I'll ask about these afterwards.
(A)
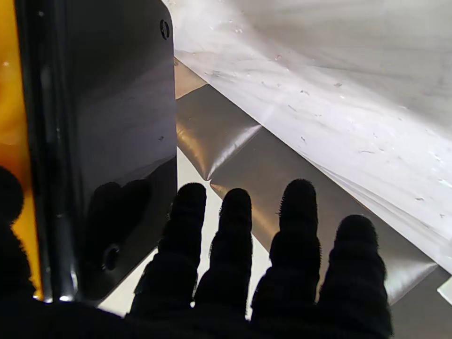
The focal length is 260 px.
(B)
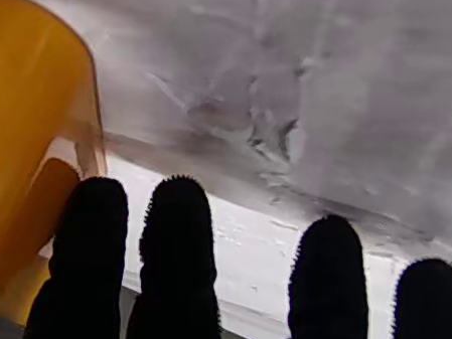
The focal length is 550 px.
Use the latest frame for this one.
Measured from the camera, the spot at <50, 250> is 4.7 inches away.
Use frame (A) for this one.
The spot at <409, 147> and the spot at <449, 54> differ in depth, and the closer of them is the spot at <449, 54>.
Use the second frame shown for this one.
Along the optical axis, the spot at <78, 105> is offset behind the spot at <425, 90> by 0.8 inches.
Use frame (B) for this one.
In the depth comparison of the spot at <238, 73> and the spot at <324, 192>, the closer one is the spot at <238, 73>.
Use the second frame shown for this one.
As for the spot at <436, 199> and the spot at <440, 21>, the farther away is the spot at <436, 199>.
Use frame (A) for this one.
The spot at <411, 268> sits 16.8 inches from the camera.
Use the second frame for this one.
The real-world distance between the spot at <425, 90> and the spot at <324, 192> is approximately 2.0 inches.
